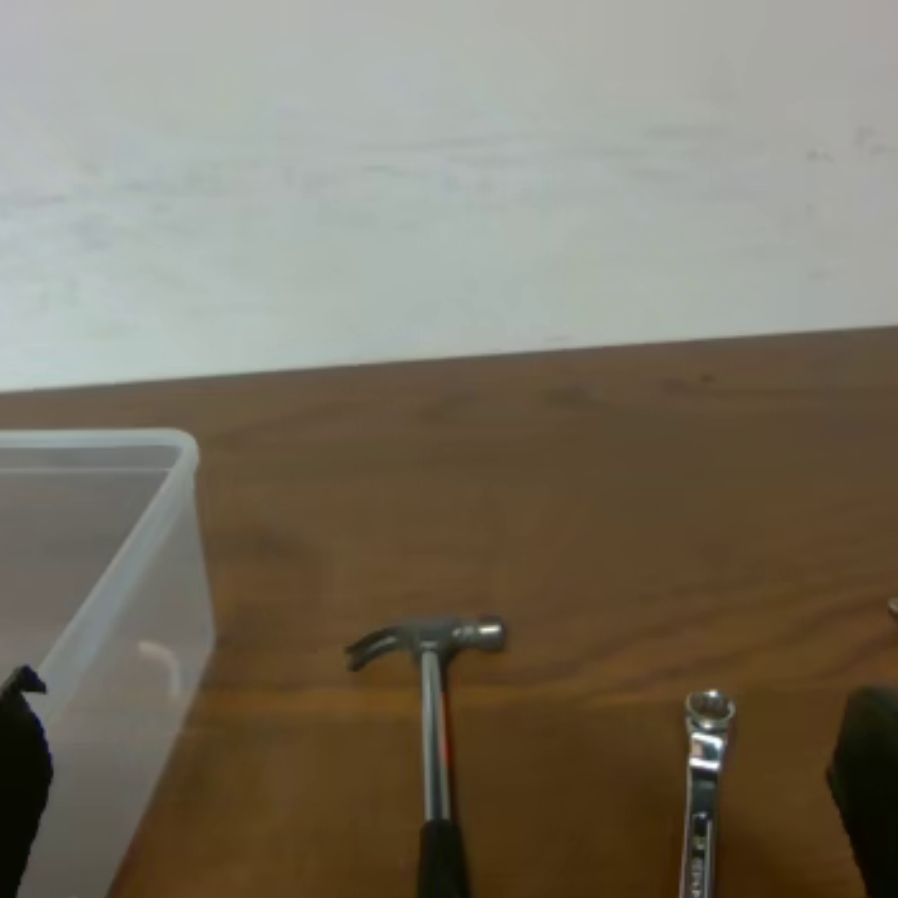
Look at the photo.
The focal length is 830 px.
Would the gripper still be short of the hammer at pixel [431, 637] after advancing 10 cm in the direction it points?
yes
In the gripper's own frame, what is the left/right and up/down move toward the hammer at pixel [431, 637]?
left by 0.2 cm, down by 15.2 cm
